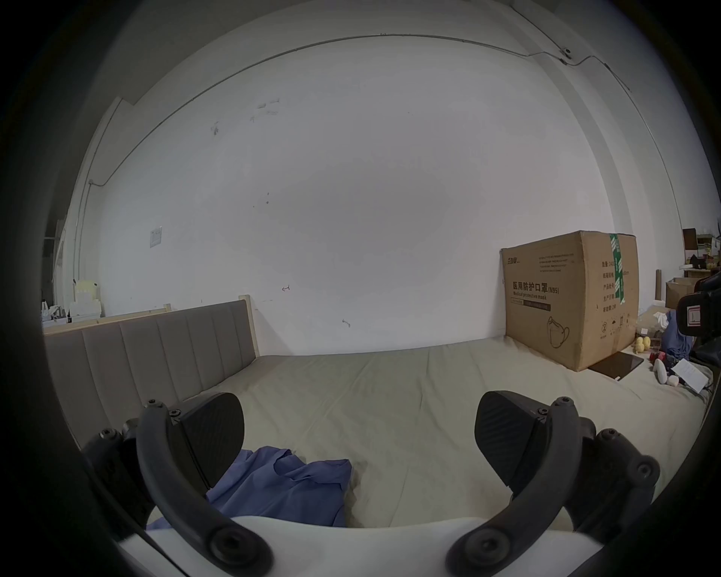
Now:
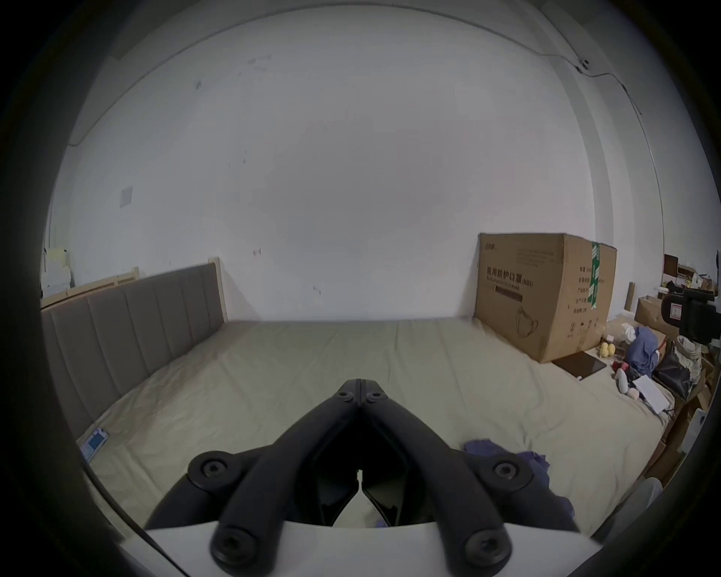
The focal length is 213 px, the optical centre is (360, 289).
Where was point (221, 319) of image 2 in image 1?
[253, 354]
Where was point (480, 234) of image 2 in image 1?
[501, 250]
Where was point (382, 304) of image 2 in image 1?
[412, 332]
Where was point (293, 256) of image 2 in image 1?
[320, 291]
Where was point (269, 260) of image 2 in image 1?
[297, 296]
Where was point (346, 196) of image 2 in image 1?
[366, 229]
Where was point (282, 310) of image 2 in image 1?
[313, 344]
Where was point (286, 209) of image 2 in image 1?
[311, 246]
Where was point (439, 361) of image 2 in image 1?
[472, 382]
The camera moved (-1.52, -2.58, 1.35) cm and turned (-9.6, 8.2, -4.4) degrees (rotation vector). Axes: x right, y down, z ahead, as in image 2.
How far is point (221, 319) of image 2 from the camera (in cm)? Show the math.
In image 1: (253, 354)
Lens distortion: too large to triangulate
Estimated depth ≈ 105.0 cm
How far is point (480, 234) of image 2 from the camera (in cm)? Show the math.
In image 1: (501, 250)
Lens distortion: too large to triangulate
Estimated depth ≈ 108.5 cm
